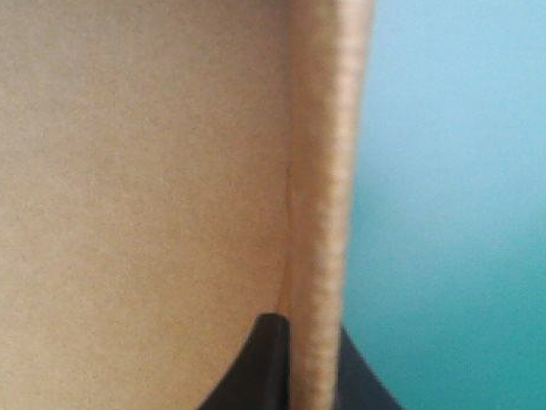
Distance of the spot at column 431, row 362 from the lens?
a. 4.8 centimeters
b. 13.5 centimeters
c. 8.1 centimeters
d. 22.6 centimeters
d

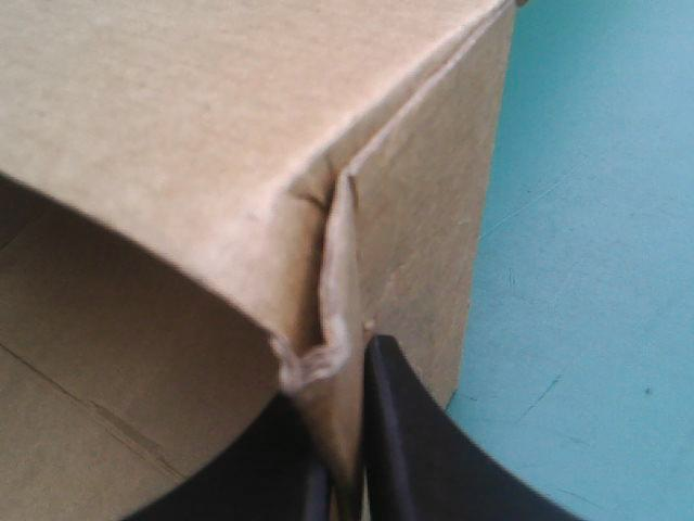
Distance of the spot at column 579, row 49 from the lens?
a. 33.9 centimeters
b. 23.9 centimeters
a

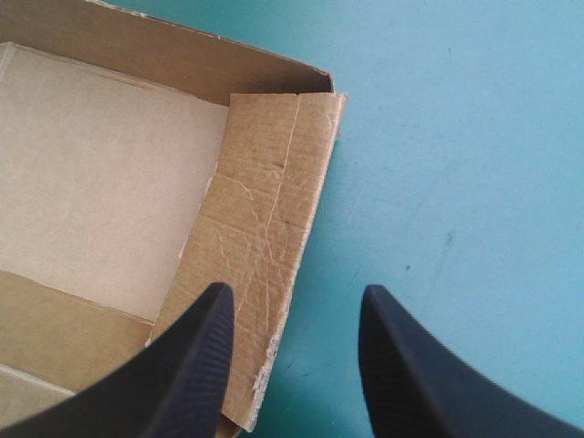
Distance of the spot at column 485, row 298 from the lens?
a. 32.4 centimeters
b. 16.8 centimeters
a

